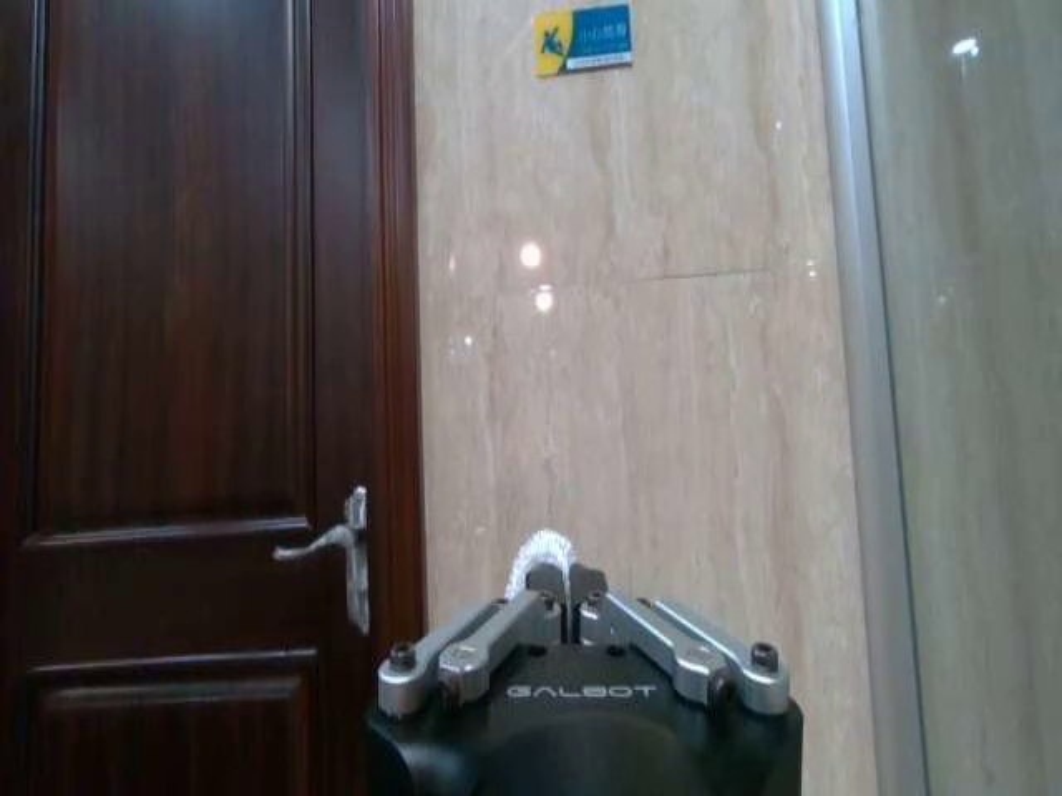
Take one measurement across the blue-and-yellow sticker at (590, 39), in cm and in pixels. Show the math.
Actual size ≈ 12.2 cm
Edges: (537, 45), (629, 35)
Apparent size = √((629 − 537)² + (45 − 35)²) = 93 px
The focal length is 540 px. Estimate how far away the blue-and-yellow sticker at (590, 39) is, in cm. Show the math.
Distance = focal length × actual size / apparent size = 540 × 12.2 / 93 = 70.8 cm
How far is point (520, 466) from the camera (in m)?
0.673
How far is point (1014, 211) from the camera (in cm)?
62.8
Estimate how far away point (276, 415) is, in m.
0.806
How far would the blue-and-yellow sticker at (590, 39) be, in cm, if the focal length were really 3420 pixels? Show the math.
Distance = focal length × actual size / apparent size = 3420 × 12.2 / 93 = 448.6 cm
